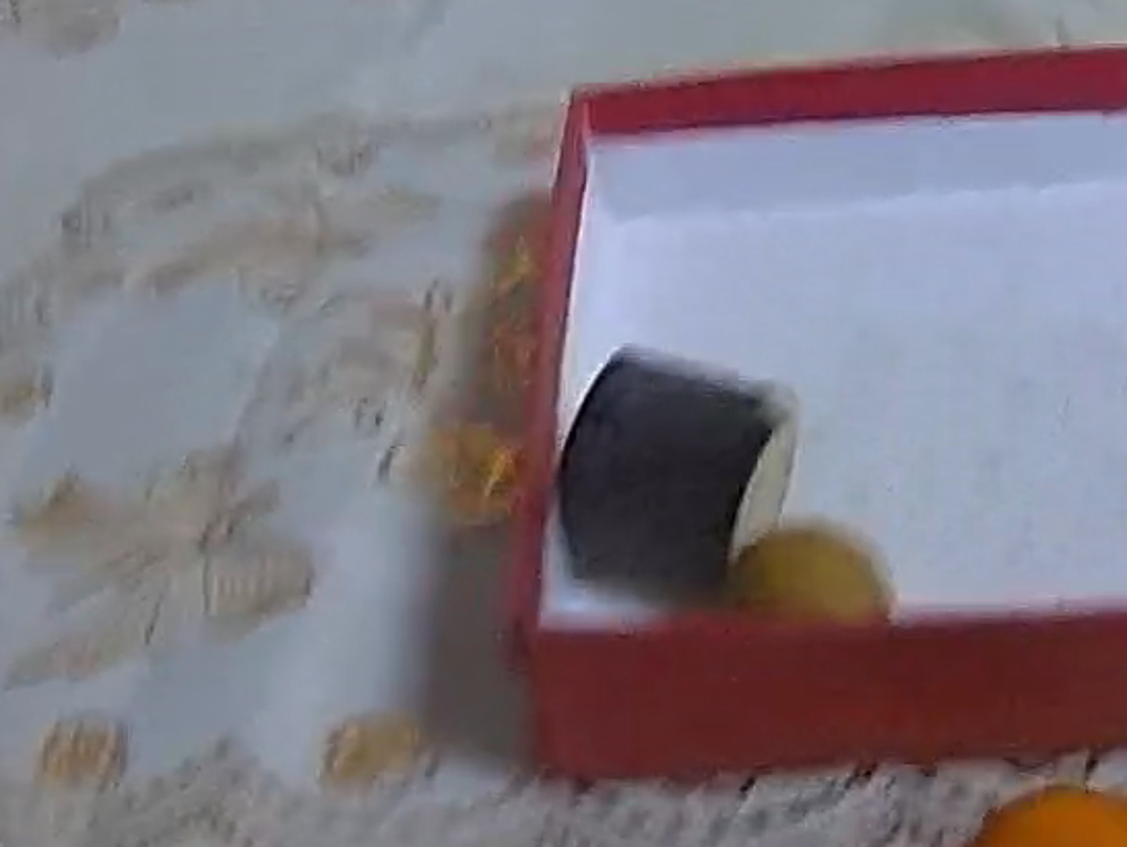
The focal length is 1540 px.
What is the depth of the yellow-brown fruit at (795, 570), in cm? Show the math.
True span ≈ 2.3 cm
Edge pixels: (734, 566), (884, 578)
Apparent span = √((884 - 734)² + (578 - 566)²) = 150 px
Distance from the camera = focal length × true span / apparent span = 1540 × 2.3 / 150 = 23.6 cm
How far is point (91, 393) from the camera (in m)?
0.34
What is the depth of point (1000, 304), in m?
0.32
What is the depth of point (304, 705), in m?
0.25
